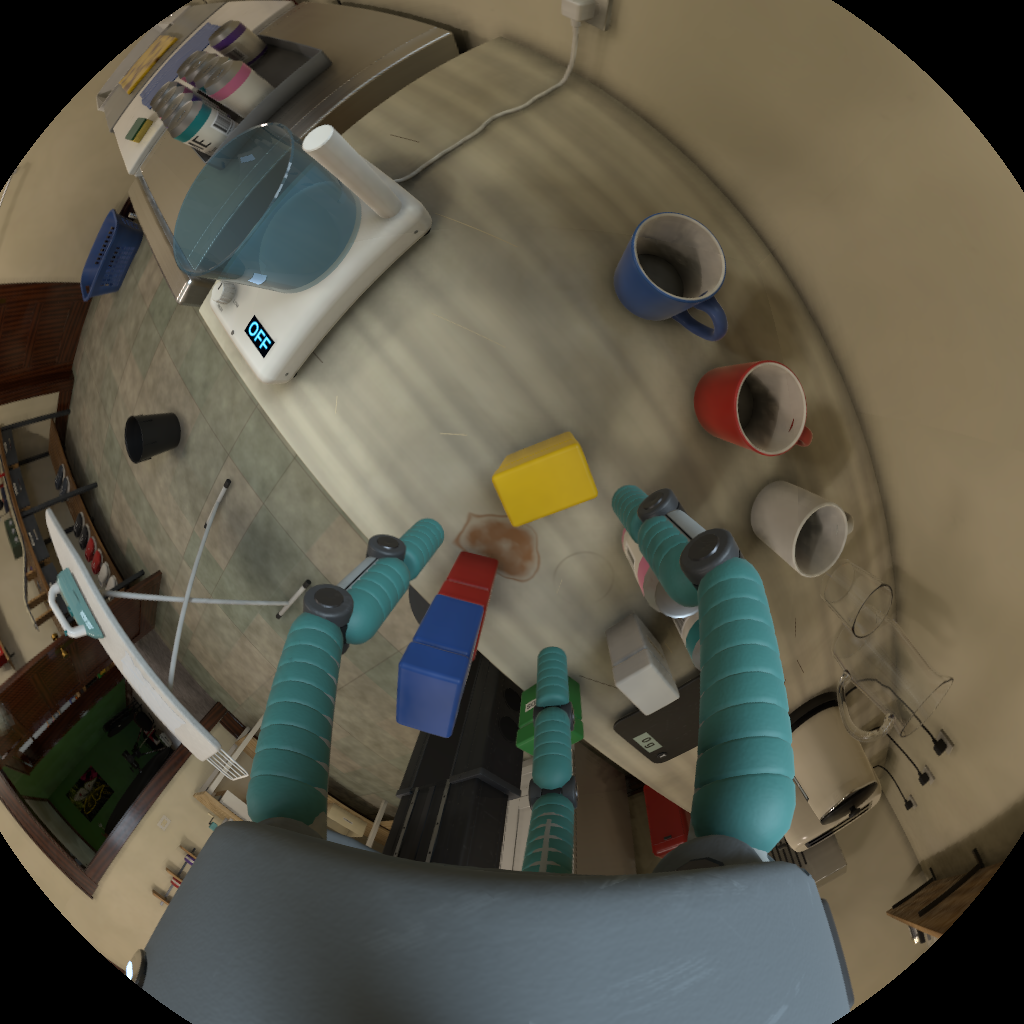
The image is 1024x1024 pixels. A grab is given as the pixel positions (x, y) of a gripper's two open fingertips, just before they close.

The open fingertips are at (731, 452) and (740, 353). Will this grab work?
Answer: Yes

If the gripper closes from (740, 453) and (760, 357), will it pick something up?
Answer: Yes

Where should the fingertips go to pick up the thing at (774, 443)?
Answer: [[750, 456], [755, 356]]

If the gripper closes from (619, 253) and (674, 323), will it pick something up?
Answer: Yes

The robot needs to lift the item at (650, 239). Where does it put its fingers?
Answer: [[615, 256], [681, 317]]

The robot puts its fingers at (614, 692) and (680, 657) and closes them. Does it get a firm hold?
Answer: Yes

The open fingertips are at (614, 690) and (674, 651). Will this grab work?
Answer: Yes

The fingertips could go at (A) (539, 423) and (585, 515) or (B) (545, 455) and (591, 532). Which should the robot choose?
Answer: A

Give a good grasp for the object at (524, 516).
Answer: [[526, 434], [569, 516]]

